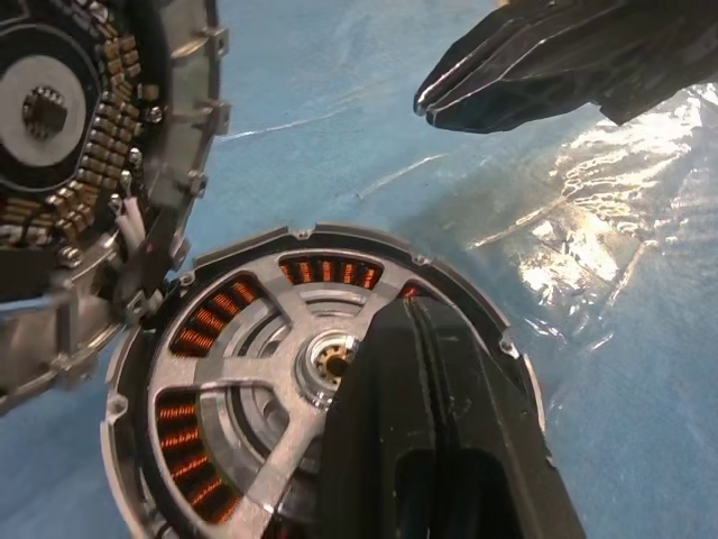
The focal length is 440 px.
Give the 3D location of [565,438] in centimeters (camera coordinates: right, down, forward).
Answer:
(6.6, 5.3, 14.0)

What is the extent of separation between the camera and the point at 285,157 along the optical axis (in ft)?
0.71

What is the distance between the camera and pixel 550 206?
0.759 feet

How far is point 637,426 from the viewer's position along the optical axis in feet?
0.49

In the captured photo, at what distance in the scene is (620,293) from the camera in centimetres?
19.3

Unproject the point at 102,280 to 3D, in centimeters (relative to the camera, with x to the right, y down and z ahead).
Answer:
(-5.0, 0.2, 8.4)

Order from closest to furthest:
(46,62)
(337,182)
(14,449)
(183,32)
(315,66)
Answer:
(46,62), (183,32), (14,449), (337,182), (315,66)

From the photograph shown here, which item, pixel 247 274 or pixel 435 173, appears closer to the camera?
pixel 247 274

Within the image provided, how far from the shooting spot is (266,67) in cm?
27.8

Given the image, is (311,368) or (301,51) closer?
(311,368)

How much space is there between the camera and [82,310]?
3.18 inches

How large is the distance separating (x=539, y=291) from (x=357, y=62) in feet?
0.70

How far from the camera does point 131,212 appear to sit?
0.290ft

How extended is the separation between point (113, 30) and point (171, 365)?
0.219 feet

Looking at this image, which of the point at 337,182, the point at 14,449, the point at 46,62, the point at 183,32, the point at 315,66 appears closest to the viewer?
the point at 46,62

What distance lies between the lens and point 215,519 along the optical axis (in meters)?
0.08

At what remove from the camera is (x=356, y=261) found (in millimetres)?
126

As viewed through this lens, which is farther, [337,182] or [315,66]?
[315,66]

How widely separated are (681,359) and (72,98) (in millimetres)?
212

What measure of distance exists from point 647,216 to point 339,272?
20.4cm

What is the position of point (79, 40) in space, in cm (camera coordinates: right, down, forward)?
(-4.6, -3.8, 7.1)

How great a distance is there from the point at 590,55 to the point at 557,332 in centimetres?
10.1

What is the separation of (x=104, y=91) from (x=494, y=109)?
94mm
